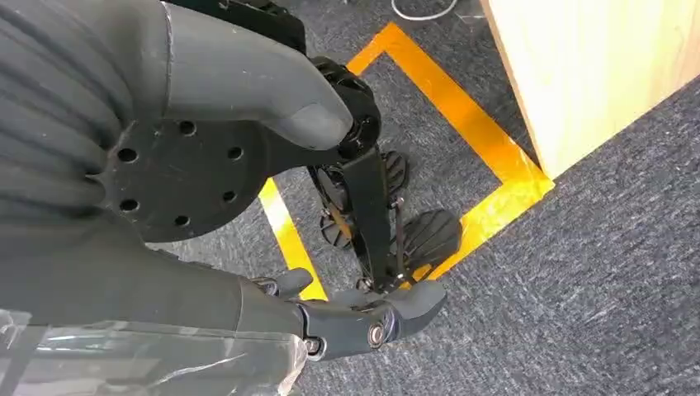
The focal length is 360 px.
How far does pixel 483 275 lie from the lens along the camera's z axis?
0.567 meters

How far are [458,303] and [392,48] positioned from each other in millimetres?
593

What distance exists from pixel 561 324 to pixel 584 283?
66mm

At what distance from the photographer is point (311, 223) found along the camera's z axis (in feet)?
2.591

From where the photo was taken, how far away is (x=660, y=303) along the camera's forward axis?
0.445 m

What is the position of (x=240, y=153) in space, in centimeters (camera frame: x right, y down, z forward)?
(-6.6, -2.8, 21.3)

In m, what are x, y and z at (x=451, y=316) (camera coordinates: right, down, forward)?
(0.162, 0.187, 0.573)

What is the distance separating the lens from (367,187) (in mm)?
390

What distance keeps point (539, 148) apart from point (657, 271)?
0.217m

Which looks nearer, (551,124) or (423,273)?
(551,124)

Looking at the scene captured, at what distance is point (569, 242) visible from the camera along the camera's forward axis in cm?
51.8

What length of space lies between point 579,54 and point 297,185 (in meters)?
0.622

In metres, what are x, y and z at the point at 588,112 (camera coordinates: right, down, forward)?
(0.300, -0.111, 0.446)

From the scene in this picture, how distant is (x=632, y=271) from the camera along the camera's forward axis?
47.0 cm

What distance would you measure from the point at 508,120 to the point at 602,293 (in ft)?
1.029

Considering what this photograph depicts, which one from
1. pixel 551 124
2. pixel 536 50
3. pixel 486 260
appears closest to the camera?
pixel 536 50

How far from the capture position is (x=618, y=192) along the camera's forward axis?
0.506m

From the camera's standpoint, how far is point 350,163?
35.2cm

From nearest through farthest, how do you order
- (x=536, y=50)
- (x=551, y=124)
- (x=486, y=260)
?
(x=536, y=50) < (x=551, y=124) < (x=486, y=260)

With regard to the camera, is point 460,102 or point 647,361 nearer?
point 647,361

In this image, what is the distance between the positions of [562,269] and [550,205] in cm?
9.9

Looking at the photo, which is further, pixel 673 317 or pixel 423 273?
pixel 423 273

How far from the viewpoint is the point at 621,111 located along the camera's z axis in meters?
0.480
